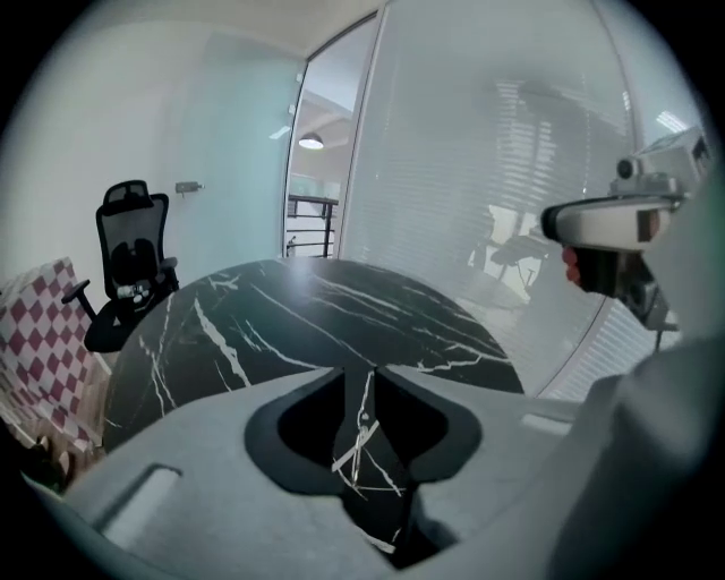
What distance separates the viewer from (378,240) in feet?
2.505

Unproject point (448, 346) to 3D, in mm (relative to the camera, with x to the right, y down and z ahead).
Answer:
(178, 123, 320)

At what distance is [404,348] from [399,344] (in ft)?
0.040

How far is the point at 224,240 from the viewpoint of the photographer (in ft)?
4.020

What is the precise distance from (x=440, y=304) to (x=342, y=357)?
0.347 meters

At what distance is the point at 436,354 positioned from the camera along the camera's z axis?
29.7 cm

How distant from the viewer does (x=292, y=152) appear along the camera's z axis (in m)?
1.284

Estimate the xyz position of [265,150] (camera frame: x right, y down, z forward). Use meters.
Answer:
(-0.810, -1.158, 1.116)

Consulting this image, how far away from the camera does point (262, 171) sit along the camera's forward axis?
3.911 feet

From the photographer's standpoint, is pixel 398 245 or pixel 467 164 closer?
pixel 467 164

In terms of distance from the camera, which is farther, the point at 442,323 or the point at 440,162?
the point at 440,162

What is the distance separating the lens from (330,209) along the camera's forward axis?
2.159 meters

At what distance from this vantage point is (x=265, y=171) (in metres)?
1.212

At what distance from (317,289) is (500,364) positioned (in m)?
0.462

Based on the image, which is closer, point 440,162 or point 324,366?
point 324,366

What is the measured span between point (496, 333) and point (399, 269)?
444mm

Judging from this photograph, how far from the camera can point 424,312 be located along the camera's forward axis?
427 mm
